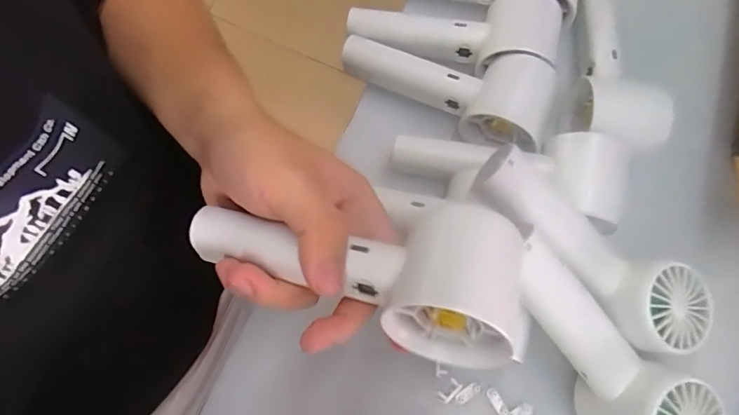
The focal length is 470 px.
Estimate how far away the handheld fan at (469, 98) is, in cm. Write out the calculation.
Endpoints: (342, 64), (554, 98)
Actual size: about 15.8 cm
Apparent size = sqrt((554 - 342)^2 + (98 - 64)^2) = 215 px
Distance = focal length * actual size / apparent size = 470 * 15.8 / 215 = 34.5 cm
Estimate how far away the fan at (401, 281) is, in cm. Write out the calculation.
Endpoints: (195, 252), (522, 252)
Actual size: about 15.4 cm
Apparent size = 522 - 195 = 327 px
Distance = focal length * actual size / apparent size = 470 * 15.4 / 327 = 22.1 cm
